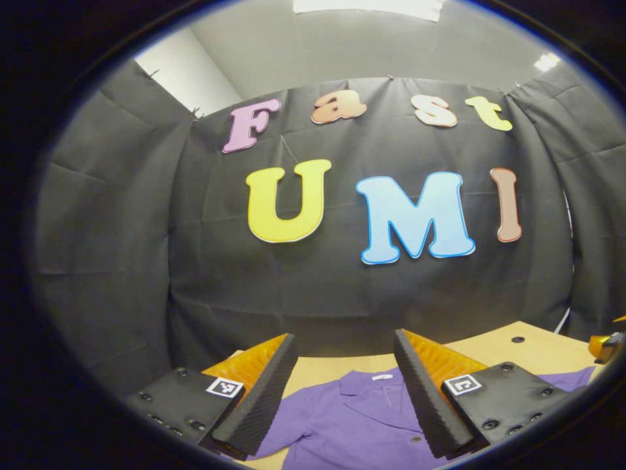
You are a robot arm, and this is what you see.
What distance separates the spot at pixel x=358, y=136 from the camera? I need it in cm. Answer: Maybe 78 cm.
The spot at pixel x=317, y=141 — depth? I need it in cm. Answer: About 84 cm.
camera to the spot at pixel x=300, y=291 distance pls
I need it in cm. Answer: It's 72 cm away.
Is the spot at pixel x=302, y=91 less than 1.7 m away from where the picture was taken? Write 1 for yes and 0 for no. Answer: 1
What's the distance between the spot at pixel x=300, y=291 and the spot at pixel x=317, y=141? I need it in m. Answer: Around 0.71 m, point to point.
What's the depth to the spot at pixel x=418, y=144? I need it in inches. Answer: Estimated at 27 in.
